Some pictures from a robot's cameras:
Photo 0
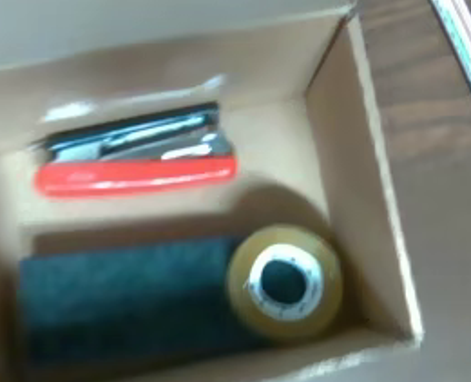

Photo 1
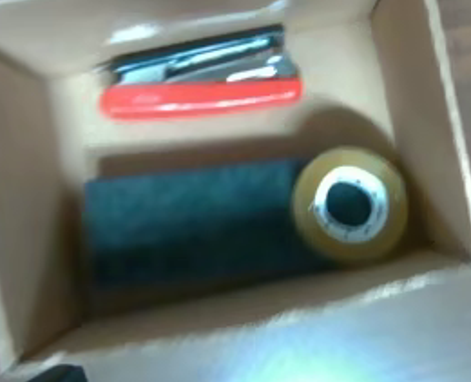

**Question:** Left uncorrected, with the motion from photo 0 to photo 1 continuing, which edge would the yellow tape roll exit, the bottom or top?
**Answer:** top

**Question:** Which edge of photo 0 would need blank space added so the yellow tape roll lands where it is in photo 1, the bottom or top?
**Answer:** bottom

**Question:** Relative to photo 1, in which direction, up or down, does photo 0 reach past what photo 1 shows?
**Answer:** up

